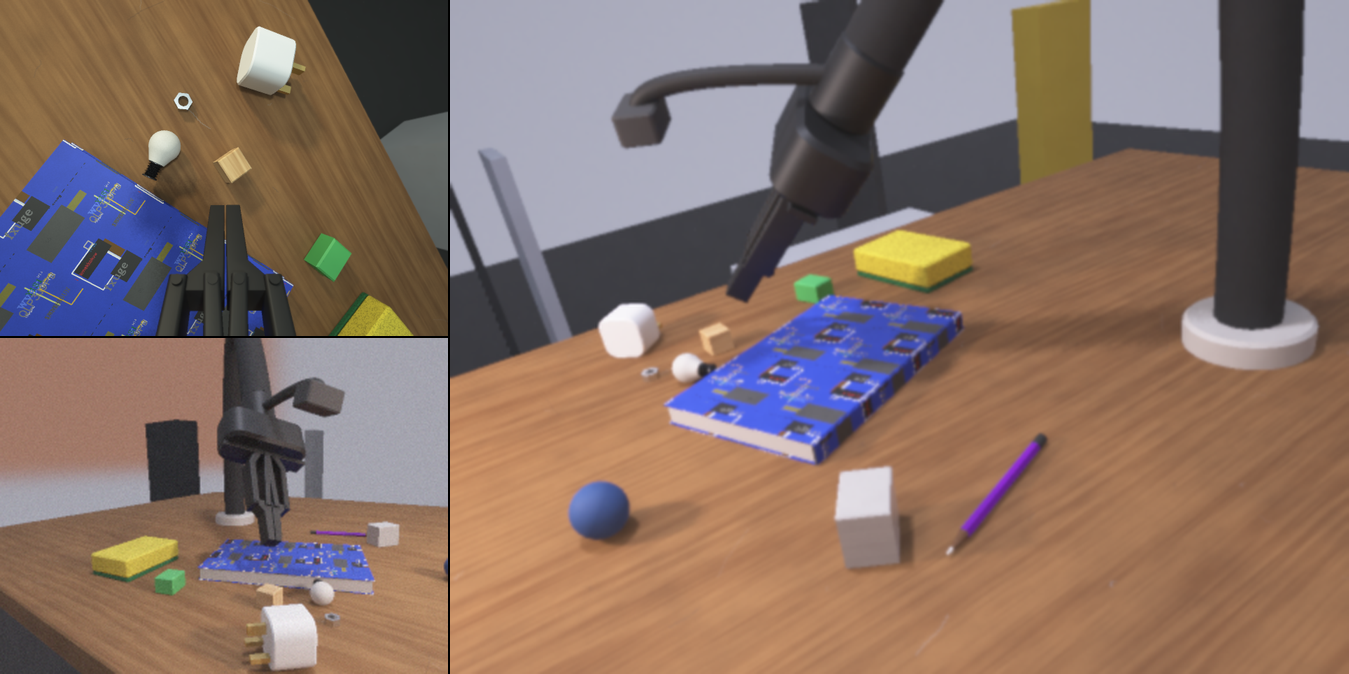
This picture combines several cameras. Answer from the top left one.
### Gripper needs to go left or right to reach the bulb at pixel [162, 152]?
left

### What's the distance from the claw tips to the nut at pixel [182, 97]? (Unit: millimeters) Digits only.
105

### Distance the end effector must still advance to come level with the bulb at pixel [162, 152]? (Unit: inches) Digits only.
1.8

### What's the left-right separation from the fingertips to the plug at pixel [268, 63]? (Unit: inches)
1.3 right

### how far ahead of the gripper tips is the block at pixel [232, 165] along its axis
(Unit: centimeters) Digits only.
5.2

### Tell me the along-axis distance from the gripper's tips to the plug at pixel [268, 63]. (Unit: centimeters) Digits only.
8.8

